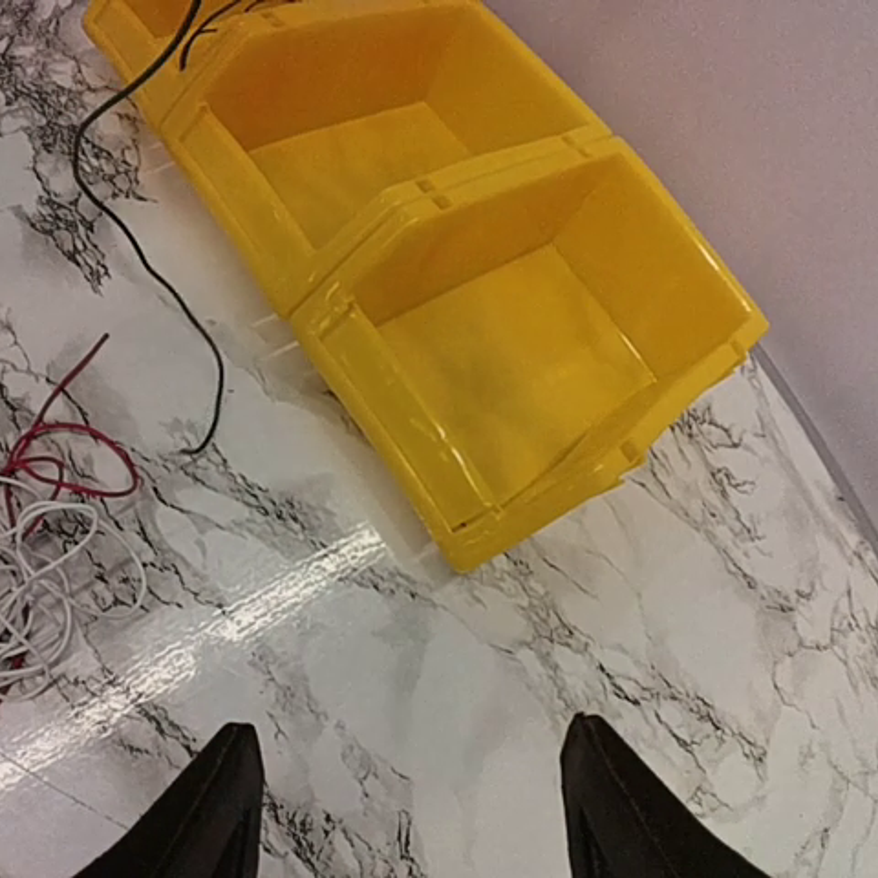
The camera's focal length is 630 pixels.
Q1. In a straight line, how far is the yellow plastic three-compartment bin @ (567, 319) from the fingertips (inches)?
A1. 10.5 inches.

